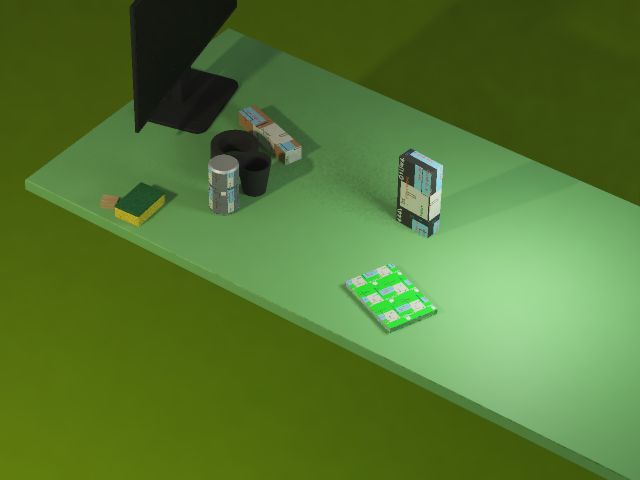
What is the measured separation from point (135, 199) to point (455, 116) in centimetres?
168.9

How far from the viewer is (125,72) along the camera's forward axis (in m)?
6.490

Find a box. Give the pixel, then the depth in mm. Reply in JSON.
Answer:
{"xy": [270, 135], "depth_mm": 5055}

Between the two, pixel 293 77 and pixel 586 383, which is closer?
pixel 586 383

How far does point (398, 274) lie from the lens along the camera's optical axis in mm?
4733

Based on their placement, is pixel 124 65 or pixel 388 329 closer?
pixel 388 329

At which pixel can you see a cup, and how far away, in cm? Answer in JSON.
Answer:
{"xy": [254, 172], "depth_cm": 488.7}

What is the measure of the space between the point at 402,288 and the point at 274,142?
538mm

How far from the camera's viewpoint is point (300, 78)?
5286 millimetres

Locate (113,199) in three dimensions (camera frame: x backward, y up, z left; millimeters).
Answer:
(-4896, 88, 449)

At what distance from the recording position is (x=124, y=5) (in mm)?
6752

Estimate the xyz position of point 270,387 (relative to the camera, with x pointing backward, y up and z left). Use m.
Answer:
(-5.497, -0.360, 0.121)

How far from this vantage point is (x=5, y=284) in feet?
18.941

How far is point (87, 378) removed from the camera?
5511 millimetres

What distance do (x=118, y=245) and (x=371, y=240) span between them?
1239 millimetres

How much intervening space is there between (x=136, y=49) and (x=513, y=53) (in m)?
2.020

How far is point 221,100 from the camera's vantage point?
5.198m

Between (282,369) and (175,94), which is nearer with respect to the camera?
(175,94)

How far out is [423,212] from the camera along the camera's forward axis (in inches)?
189.41
